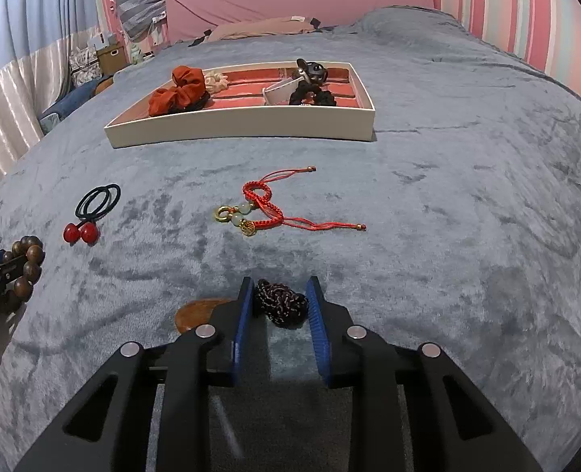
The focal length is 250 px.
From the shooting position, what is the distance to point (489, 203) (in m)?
0.160

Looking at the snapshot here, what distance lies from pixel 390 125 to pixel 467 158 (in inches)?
3.86

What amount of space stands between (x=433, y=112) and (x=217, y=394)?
0.390 meters

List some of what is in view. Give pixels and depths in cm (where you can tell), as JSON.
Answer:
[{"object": "red cord bracelet", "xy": [273, 206]}, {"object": "rust scrunchie", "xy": [178, 89], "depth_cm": 27.5}, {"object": "dark braided cord knot", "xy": [280, 304]}]

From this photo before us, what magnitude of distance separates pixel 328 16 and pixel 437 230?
178.5 cm

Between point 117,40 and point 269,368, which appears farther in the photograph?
point 117,40

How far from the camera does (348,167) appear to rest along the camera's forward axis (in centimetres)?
19.7

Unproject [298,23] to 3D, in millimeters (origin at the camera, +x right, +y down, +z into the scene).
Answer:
(73, -1317, 1140)

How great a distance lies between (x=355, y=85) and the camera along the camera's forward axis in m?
0.302

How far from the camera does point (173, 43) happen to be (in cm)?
127.9

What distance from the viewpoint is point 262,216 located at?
0.529 feet

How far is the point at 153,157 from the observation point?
226 mm

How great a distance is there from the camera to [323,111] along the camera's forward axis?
0.685 feet

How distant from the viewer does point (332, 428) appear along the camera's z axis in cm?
8.5

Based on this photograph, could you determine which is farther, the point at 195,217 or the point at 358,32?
the point at 358,32

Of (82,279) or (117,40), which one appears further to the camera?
(117,40)

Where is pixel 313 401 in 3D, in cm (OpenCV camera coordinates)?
(1.1, 7.4, 9.4)

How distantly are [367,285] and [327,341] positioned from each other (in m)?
0.062
